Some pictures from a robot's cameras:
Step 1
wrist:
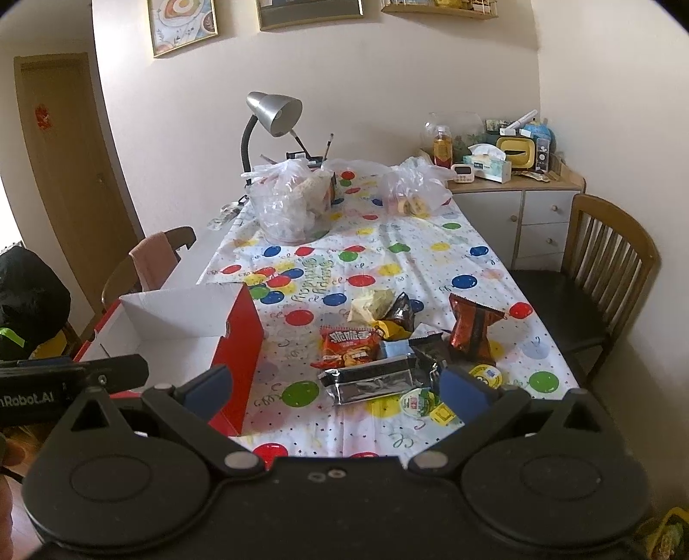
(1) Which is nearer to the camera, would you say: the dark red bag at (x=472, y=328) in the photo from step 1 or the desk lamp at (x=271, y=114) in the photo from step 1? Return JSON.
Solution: {"result": "dark red bag"}
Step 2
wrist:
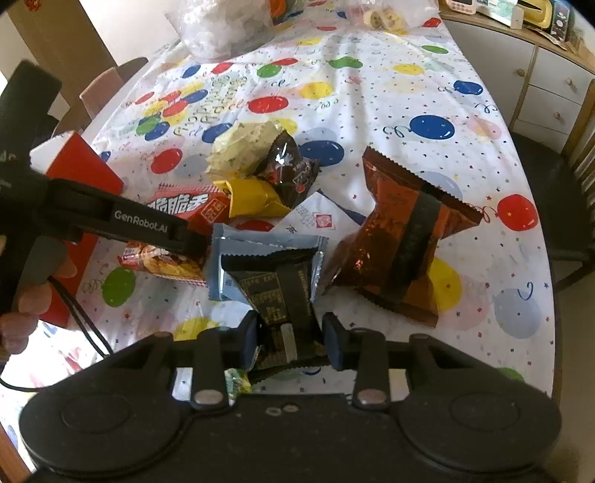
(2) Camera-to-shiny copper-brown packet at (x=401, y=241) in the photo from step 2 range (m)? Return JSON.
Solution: {"result_m": 0.137}
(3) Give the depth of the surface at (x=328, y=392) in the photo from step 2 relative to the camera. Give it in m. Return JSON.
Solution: {"result_m": 0.158}
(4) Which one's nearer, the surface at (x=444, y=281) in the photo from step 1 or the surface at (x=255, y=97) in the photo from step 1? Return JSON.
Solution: {"result": "surface at (x=444, y=281) in the photo from step 1"}
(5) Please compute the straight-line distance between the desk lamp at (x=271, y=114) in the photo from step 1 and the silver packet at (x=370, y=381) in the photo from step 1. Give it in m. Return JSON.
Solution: {"result_m": 0.756}
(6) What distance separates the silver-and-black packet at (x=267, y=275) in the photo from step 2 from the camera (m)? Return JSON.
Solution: {"result_m": 0.129}
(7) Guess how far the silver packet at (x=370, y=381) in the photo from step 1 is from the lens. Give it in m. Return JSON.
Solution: {"result_m": 0.378}
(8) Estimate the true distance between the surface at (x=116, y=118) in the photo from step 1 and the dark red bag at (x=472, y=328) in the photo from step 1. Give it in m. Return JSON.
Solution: {"result_m": 1.442}
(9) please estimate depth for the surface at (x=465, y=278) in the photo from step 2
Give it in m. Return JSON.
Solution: {"result_m": 0.168}
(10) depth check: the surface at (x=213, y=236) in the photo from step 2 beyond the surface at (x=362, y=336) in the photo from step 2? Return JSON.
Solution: {"result": true}
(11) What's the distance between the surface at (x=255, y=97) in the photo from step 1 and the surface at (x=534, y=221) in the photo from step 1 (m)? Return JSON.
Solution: {"result_m": 0.996}
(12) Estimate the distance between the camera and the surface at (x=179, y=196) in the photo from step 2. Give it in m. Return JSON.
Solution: {"result_m": 0.219}
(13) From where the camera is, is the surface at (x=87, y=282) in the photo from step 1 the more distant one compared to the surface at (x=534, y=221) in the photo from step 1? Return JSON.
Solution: {"result": true}
